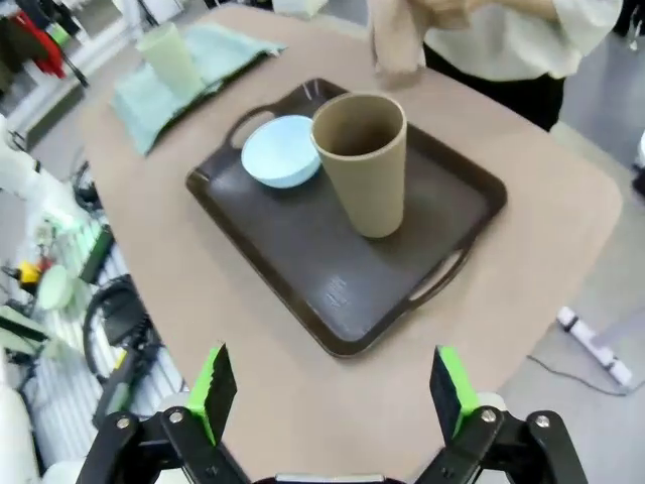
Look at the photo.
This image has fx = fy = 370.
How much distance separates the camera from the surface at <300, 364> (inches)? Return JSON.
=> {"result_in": 15.4}
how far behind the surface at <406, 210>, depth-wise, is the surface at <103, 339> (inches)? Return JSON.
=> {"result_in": 8.0}
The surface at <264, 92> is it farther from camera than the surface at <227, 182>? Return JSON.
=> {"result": true}
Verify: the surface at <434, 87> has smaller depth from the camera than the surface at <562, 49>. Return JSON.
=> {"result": false}
